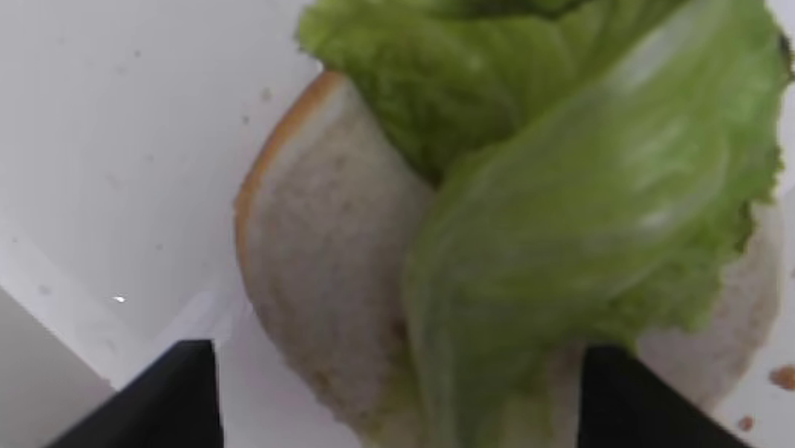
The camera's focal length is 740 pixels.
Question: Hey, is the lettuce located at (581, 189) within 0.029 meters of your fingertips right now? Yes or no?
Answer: no

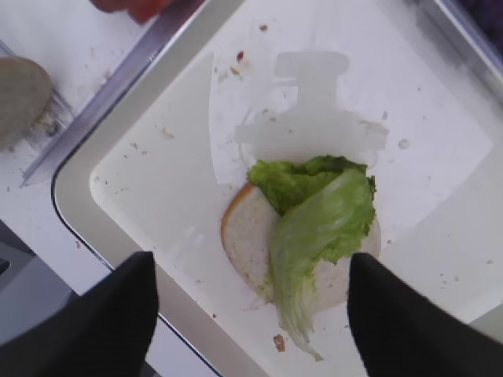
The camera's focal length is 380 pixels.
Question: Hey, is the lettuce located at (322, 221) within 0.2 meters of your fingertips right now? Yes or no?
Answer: yes

